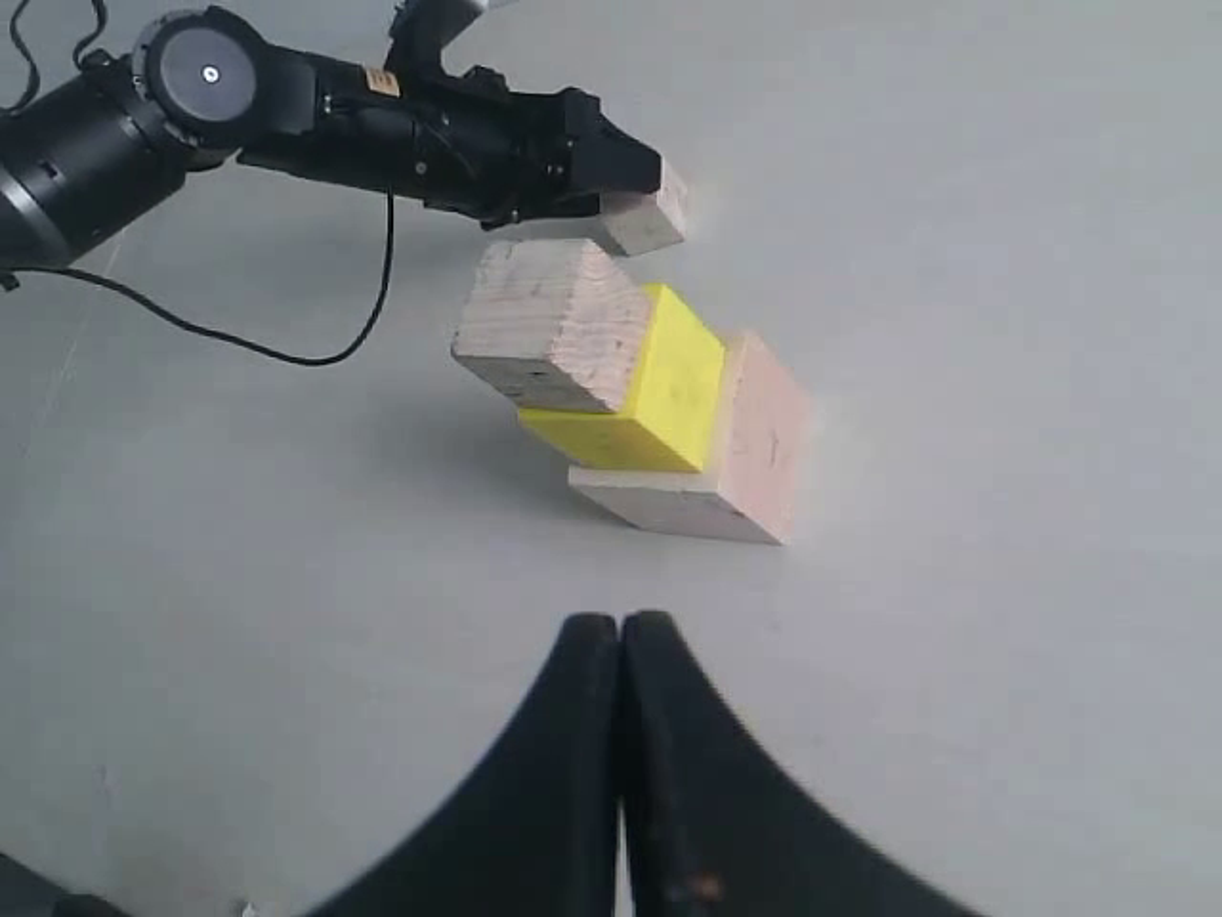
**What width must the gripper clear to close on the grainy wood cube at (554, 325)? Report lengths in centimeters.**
6.6

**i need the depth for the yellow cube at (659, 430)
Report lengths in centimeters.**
37.0

